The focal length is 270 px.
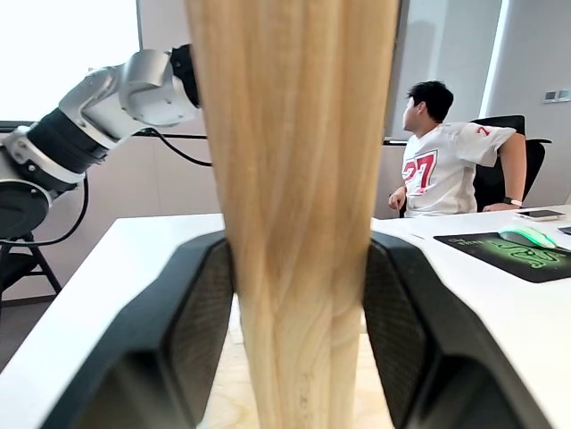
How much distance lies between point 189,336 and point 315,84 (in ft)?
0.215

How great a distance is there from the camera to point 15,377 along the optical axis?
23.5 cm

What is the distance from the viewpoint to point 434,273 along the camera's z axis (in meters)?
0.066

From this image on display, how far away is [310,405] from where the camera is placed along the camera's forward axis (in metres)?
0.102

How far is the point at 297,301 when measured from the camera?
0.275ft

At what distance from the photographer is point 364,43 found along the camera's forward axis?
0.062 m

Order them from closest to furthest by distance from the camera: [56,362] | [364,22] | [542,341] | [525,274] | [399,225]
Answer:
[364,22] < [56,362] < [542,341] < [525,274] < [399,225]

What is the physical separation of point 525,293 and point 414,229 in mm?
336

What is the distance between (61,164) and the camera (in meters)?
0.286

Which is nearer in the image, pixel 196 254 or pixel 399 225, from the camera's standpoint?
pixel 196 254

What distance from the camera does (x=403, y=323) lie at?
63mm

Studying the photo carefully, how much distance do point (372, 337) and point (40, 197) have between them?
365 millimetres

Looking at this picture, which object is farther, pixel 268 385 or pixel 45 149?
pixel 45 149

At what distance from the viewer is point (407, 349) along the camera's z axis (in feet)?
0.205

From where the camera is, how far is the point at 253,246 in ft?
0.253

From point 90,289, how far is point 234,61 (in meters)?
0.434

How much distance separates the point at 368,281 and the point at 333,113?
4.8 centimetres

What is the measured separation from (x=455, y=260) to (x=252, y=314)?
0.579 metres

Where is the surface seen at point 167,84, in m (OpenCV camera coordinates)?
(-0.115, -0.132, 0.252)

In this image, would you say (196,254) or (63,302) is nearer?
(196,254)

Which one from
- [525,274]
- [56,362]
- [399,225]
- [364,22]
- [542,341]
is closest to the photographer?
[364,22]

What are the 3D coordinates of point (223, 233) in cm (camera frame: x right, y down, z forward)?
(-2.1, 0.2, 8.3)

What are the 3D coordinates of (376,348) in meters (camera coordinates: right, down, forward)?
(0.024, 0.034, 0.076)
